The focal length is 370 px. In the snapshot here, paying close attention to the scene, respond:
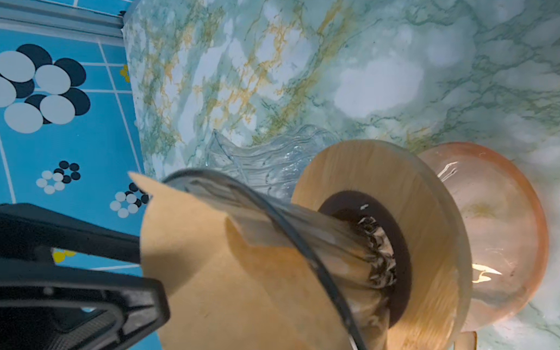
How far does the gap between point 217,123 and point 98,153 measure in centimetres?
39.1

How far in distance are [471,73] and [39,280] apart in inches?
8.57

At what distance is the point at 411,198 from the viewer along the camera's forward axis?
13.0cm

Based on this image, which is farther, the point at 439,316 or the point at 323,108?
the point at 323,108

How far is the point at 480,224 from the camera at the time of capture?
20.0 cm

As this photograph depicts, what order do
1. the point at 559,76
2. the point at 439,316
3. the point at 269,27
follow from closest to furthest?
1. the point at 439,316
2. the point at 559,76
3. the point at 269,27

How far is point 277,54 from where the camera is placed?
0.362 metres

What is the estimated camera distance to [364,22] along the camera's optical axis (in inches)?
10.57

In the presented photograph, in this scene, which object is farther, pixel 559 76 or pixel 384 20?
pixel 384 20

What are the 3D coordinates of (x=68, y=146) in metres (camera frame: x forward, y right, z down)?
(0.748, -0.359, -0.042)

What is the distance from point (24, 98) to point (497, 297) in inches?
30.80

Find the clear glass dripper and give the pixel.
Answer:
[317,237]

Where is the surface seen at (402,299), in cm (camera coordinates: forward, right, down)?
(13.5, 4.9, 4.7)

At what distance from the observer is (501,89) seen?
0.616ft

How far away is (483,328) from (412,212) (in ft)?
0.426

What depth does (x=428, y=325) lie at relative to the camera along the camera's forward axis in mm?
127

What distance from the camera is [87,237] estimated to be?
170mm

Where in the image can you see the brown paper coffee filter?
(226, 318)

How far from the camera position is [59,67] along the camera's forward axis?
75.9cm
